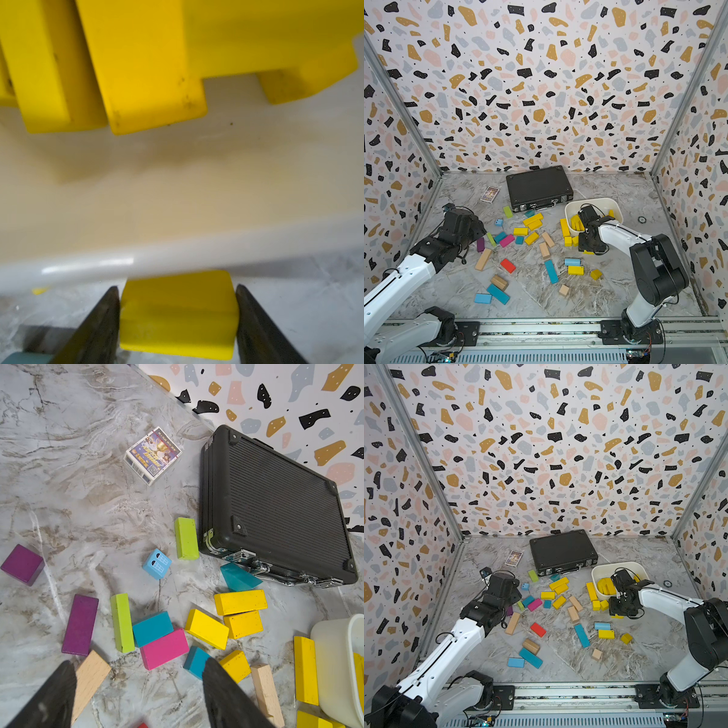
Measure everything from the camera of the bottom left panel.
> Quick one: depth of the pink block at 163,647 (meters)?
0.251 meters
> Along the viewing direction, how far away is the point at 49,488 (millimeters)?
245 millimeters
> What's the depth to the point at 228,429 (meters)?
0.368 meters
